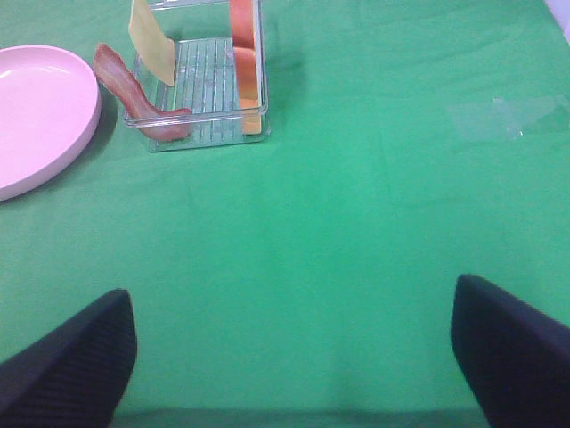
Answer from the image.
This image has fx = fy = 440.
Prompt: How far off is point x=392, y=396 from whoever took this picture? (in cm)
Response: ~30.2 cm

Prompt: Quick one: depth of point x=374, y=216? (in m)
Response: ~0.380 m

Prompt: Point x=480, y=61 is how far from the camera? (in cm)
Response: ~47.5 cm

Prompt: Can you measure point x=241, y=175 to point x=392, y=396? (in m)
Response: ~0.222 m

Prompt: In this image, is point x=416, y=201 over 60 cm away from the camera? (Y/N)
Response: N

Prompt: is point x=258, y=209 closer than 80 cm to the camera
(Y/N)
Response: Y

